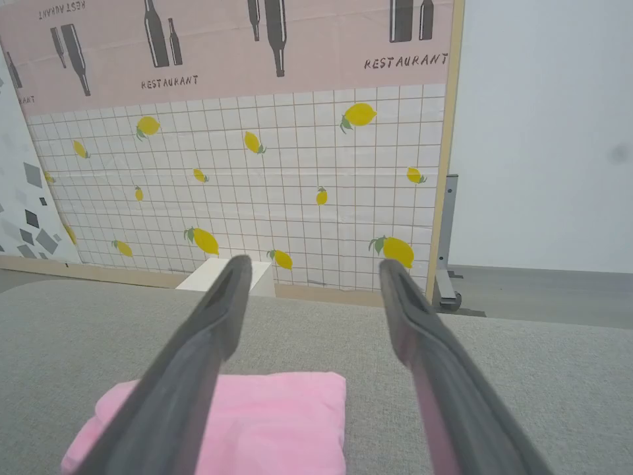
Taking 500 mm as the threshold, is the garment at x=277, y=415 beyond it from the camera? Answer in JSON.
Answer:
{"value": false}
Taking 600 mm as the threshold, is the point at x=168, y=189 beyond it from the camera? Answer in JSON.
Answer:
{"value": true}
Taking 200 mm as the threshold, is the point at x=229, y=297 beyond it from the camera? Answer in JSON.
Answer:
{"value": false}
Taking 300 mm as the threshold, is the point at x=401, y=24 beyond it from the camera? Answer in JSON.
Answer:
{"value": true}
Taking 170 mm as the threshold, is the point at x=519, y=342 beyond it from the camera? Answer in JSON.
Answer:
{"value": true}
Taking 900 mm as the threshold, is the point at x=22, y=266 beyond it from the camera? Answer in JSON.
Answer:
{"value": true}
